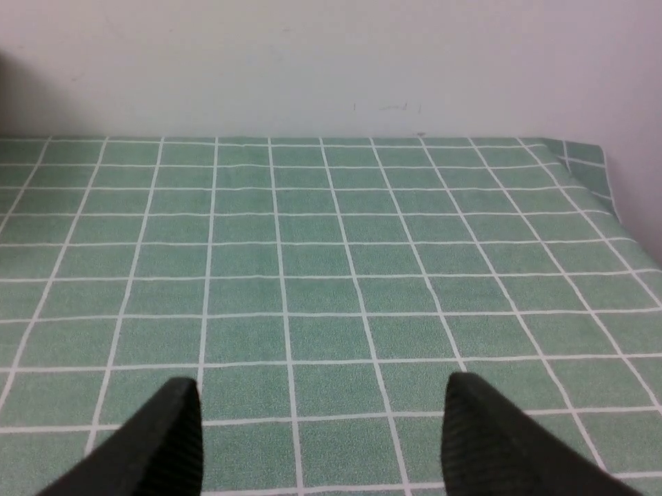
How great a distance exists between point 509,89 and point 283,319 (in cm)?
35.3

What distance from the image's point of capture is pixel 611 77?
23.87 inches

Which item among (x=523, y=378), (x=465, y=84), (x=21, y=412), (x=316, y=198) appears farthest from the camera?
(x=465, y=84)

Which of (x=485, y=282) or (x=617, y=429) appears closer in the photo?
(x=617, y=429)

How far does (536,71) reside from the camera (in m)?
0.592

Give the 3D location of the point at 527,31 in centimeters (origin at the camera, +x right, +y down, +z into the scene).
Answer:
(17.4, -19.2, 56.7)

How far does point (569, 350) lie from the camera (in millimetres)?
379

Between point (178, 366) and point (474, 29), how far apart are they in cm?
39.8

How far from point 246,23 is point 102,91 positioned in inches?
5.53

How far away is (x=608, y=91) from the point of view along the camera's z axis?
2.015 ft

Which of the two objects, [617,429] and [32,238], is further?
[32,238]

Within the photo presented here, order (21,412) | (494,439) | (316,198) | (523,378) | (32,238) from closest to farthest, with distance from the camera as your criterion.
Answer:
1. (494,439)
2. (21,412)
3. (523,378)
4. (32,238)
5. (316,198)

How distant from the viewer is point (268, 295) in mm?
395

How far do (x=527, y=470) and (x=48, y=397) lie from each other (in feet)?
0.943

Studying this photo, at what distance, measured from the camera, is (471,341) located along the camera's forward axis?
379 mm

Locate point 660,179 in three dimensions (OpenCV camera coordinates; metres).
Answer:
(0.347, -0.072, 0.682)

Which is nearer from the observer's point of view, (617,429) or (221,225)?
(617,429)

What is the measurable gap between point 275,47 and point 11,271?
0.941 feet

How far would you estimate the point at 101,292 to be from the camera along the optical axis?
0.383 m

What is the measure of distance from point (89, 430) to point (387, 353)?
0.164 meters

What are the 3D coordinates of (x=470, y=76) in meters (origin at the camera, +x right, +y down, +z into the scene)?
(0.128, -0.158, 0.585)

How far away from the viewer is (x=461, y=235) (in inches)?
18.76

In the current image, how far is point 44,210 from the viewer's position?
457mm
